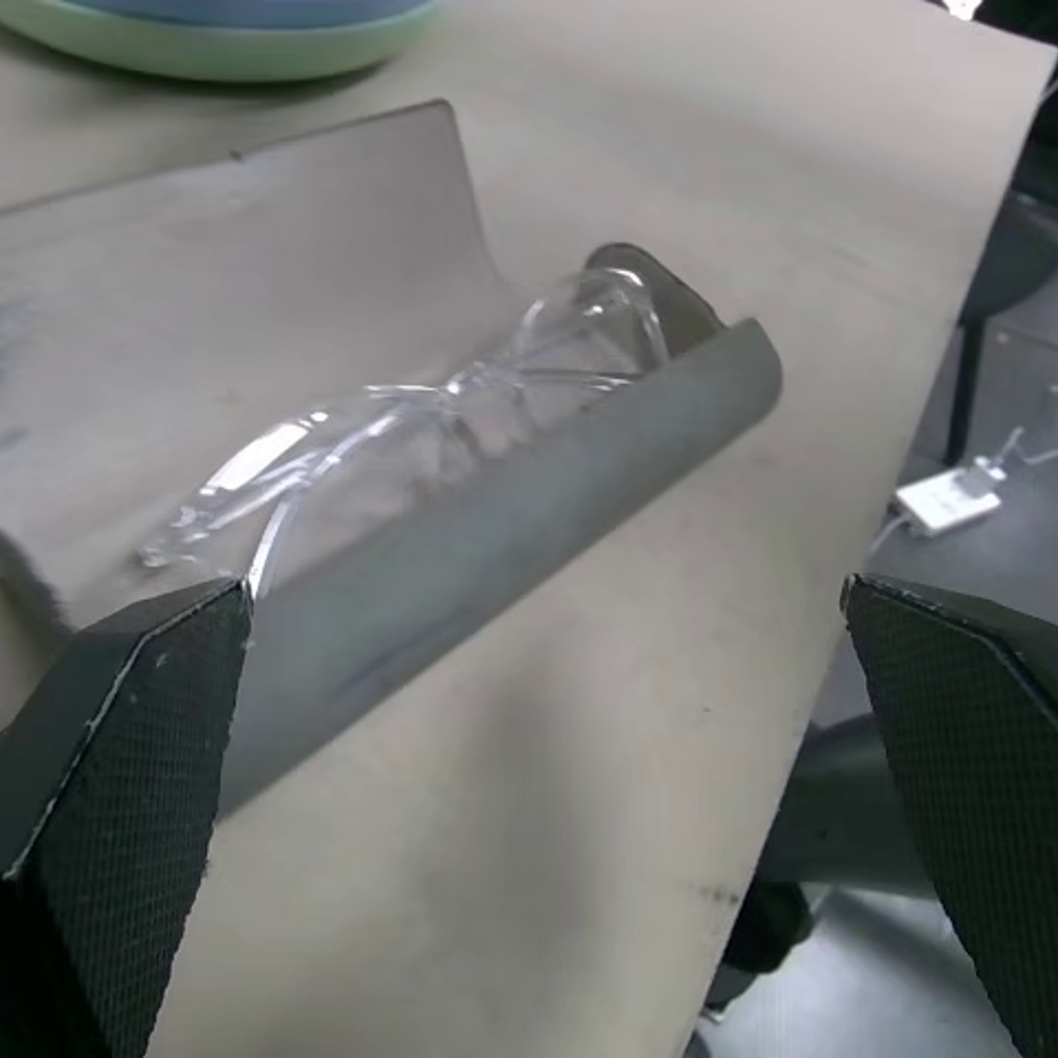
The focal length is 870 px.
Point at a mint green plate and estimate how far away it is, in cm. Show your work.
Location: (212, 47)
Endpoints: (36, 41), (408, 41)
Size in pixels = 408 - 36 = 372 px
Physical size ~ 12.1 cm
Distance from the camera = focal length * physical size / size in pixels = 870 * 12.1 / 372 = 28.3 cm
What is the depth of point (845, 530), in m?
0.202
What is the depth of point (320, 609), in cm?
13.1
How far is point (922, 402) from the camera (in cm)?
24.5
